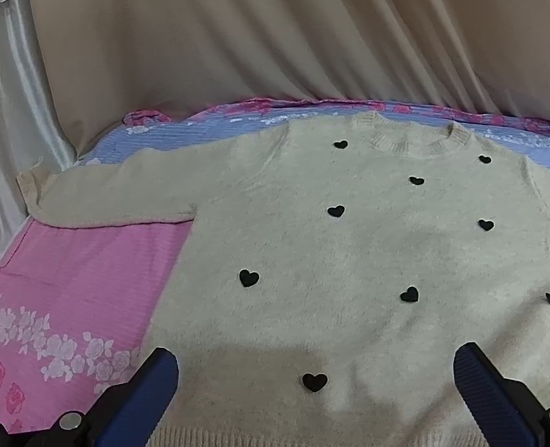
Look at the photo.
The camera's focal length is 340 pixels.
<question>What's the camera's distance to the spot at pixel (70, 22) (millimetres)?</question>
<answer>423</answer>
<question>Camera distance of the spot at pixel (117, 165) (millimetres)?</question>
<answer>524</answer>
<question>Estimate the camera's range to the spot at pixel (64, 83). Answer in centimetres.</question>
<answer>47.7</answer>
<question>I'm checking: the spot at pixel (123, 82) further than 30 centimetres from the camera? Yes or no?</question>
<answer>Yes</answer>
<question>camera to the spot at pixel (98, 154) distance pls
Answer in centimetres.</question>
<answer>56.7</answer>
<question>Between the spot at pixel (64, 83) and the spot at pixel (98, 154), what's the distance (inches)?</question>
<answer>6.1</answer>
